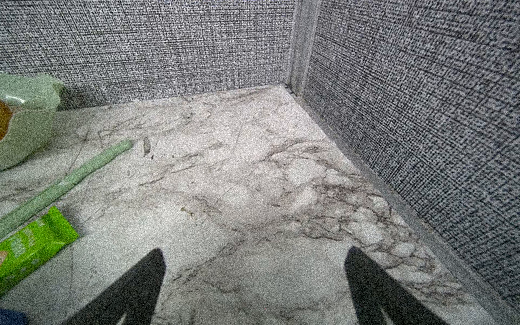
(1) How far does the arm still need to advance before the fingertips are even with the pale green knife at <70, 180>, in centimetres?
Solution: 13.0
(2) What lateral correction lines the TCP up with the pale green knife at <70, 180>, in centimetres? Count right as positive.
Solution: -23.4
